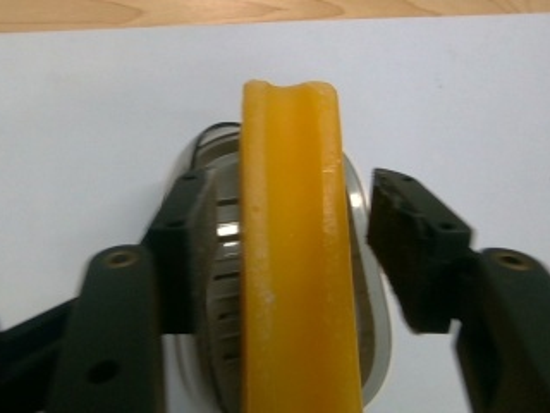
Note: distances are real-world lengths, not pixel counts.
<question>How long would a straight line from point column 31, row 124 to point column 219, row 112 be? Reply in plain English.</question>
<answer>Straight line: 3.9 inches.</answer>
<question>Where along the depth axis is point column 537, row 169, counting from the camera? Reply in plain English.</question>
<answer>That's 10.0 inches.</answer>
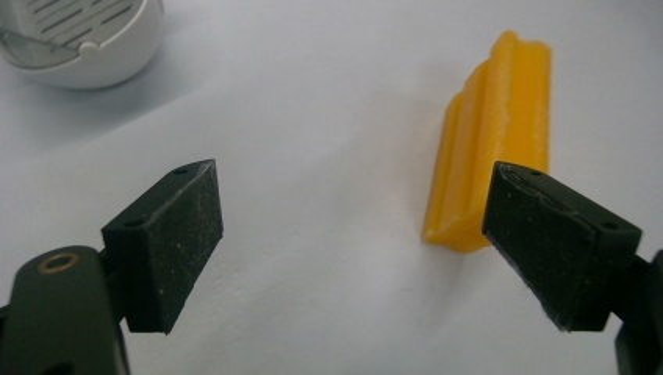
<question>How long would a straight line from point column 513, row 186 to point column 602, row 153 be? Reply in plain English.</question>
<answer>Straight line: 8.7 inches.</answer>
<question>Where along the depth axis is point column 602, row 153, counting from the camera? Reply in plain English.</question>
<answer>That's 9.7 inches.</answer>
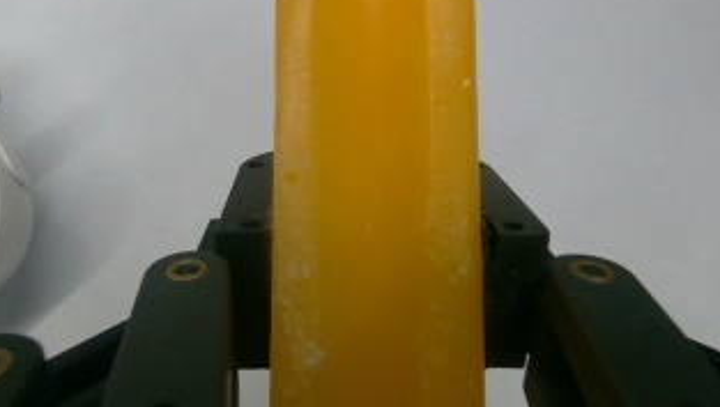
<question>How long would a straight line from point column 714, row 44 to point column 458, row 90 be? Reply in plain English.</question>
<answer>Straight line: 10.6 inches.</answer>
<question>Where along the depth axis is point column 440, row 325, counting from the camera? Reply in plain English.</question>
<answer>That's 2.9 inches.</answer>
